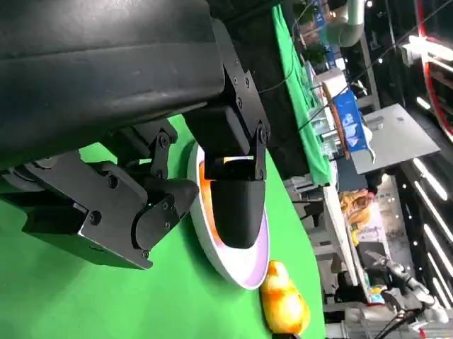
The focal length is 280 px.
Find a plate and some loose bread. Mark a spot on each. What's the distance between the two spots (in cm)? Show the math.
Plate: pixel (241, 265), depth ≈ 33.8 cm
Loose bread: pixel (283, 304), depth ≈ 36.7 cm
Gap across the image ≈ 8.6 cm
Depth gap = 36.7 − 33.8 = 2.9 cm
Total distance = √(gap across the image² + depth gap²) = √(8.6² + 2.9²) = 9.1 cm
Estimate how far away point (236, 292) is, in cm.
31.9
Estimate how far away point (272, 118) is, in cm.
98.9
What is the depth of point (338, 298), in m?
3.076
